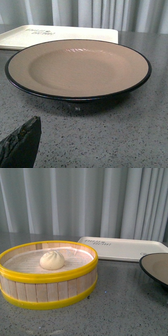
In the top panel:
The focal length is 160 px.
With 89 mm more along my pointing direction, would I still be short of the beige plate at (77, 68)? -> yes
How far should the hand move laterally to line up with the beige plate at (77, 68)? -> left: 32 mm
